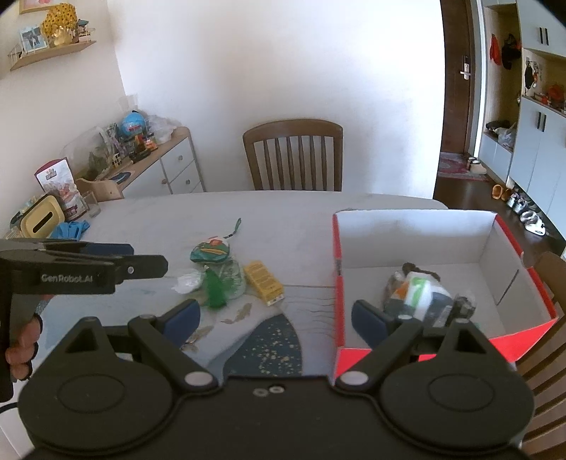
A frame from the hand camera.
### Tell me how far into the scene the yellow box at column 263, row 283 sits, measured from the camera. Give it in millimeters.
388

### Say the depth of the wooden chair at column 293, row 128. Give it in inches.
43.7

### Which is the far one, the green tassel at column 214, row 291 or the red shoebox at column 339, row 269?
green tassel

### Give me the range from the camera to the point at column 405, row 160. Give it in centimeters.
117.9

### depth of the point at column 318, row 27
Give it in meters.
0.844

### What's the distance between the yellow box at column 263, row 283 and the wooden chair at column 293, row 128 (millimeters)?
925

